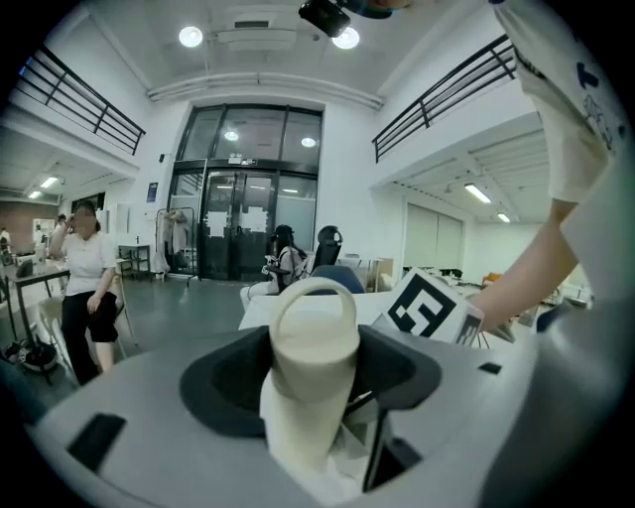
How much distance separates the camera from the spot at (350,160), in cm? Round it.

Roughly 303 cm.

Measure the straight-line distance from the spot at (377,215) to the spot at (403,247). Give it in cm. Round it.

Roughly 107 cm.

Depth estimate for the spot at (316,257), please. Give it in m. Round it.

Roughly 1.27 m.

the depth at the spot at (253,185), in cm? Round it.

Roughly 291 cm.

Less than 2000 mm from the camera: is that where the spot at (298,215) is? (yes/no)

No.

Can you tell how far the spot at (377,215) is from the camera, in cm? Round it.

Roughly 326 cm.

